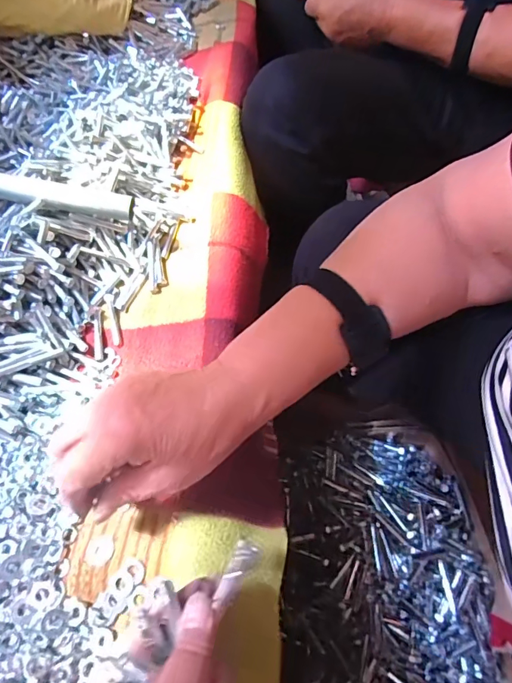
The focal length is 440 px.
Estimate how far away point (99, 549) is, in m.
0.32
